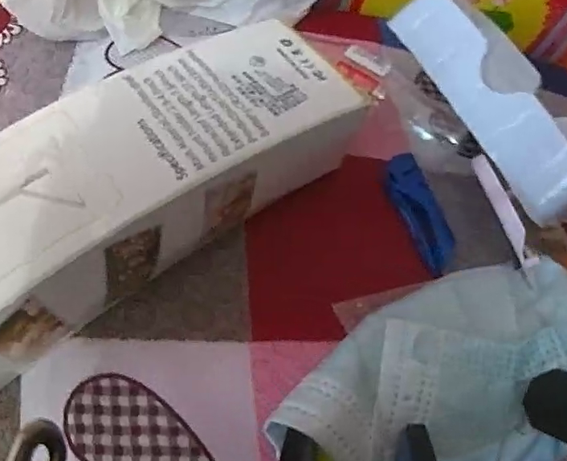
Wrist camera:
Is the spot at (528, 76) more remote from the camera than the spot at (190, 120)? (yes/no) Yes
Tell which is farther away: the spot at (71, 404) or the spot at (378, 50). The spot at (378, 50)
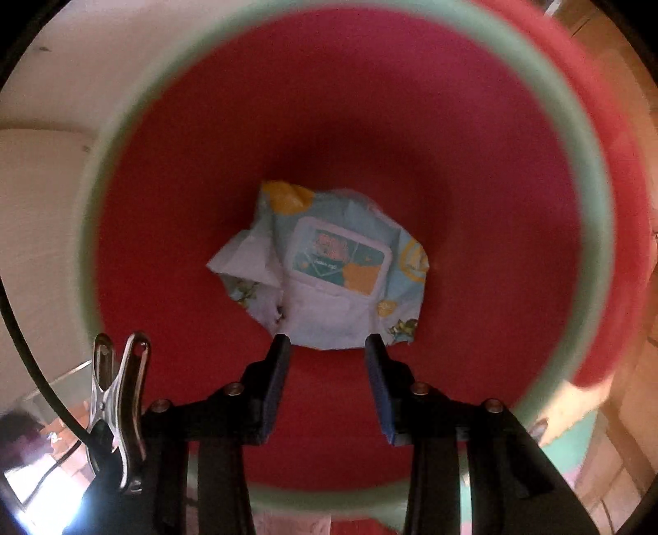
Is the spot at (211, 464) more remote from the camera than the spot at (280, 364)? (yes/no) No
